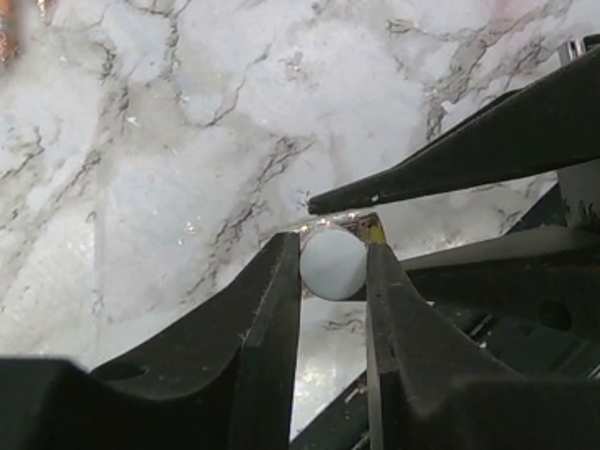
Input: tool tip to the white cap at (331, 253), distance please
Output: 0.8 cm.
